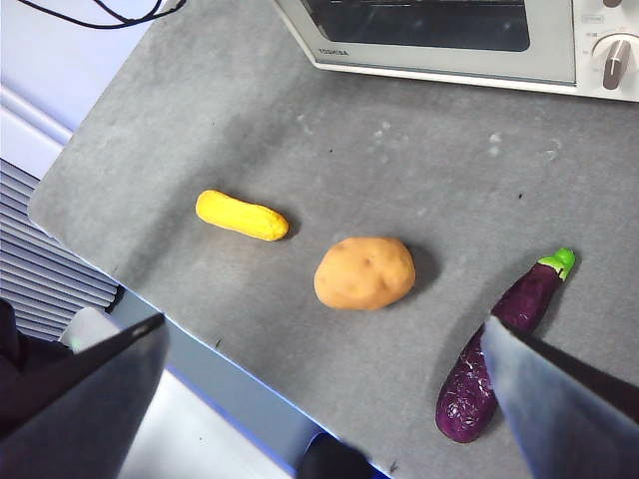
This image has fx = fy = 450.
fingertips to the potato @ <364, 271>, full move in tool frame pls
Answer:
right: 31 millimeters, down: 86 millimeters, forward: 216 millimeters
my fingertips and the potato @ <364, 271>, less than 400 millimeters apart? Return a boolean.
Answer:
true
